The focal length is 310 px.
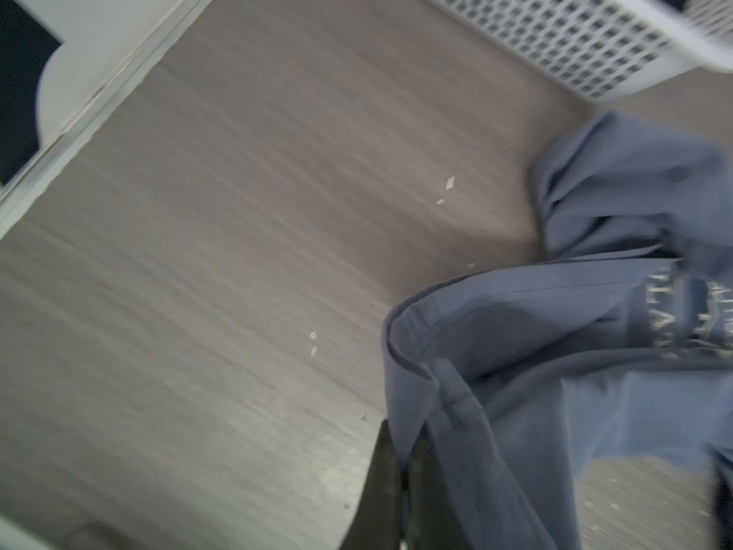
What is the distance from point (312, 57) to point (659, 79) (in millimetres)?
275

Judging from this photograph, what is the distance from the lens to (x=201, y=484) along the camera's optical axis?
0.733 ft

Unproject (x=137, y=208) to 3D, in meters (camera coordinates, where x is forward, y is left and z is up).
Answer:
(0.245, 0.168, 0.047)

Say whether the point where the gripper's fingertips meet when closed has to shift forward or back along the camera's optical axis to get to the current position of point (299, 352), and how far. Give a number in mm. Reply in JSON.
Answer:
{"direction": "forward", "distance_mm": 140}

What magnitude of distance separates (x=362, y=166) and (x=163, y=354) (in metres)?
0.20

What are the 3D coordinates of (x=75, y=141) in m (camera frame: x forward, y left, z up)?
(0.250, 0.214, 0.093)

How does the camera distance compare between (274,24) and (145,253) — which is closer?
(145,253)

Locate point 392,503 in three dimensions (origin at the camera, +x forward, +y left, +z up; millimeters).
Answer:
(64, -6, -43)

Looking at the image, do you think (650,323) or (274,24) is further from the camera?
(274,24)

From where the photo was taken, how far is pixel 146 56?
25.8cm

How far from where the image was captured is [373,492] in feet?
0.22

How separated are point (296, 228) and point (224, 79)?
0.429 ft

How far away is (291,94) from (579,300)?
0.925 feet

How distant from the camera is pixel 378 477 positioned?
0.07m

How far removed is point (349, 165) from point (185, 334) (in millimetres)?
170

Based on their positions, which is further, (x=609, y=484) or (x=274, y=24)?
(x=274, y=24)

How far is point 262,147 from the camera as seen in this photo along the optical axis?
9.97 inches

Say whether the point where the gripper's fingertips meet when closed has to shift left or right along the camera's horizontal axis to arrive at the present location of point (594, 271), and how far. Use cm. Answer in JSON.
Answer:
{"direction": "right", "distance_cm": 17.2}

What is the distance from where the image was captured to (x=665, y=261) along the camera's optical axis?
23.4 centimetres

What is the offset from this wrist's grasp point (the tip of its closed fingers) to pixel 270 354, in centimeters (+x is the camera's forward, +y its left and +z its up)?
(13.9, 7.8, -0.5)

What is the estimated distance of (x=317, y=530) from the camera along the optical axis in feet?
0.73

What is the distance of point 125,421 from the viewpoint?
0.23 meters

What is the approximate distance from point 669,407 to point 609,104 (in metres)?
0.25

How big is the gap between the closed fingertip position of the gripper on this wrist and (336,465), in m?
0.16

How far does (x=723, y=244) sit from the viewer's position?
0.22 meters
